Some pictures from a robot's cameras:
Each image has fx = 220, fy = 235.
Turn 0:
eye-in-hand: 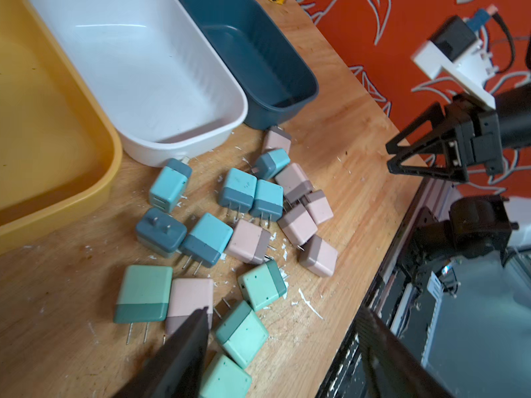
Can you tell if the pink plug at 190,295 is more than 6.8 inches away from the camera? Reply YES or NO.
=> YES
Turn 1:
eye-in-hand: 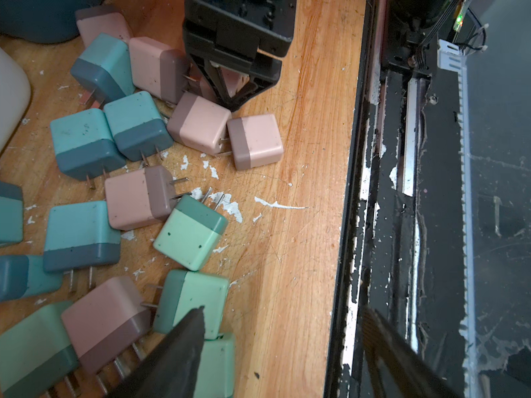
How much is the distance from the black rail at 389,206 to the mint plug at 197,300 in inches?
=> around 7.8 inches
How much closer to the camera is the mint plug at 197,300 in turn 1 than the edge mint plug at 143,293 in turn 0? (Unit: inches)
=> 1.7 inches
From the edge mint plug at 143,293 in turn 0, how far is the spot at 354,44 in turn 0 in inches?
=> around 30.5 inches
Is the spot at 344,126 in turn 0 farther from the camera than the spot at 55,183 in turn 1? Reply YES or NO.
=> YES
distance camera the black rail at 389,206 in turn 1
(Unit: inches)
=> around 8.9 inches
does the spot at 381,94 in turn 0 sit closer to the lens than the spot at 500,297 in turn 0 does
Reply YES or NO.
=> NO
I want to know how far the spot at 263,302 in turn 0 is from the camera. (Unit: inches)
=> around 10.0 inches
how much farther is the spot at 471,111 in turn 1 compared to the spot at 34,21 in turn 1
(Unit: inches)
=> around 1.8 inches
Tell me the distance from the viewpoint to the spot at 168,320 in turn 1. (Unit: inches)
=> around 6.5 inches
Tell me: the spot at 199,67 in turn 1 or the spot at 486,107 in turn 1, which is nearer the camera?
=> the spot at 199,67 in turn 1
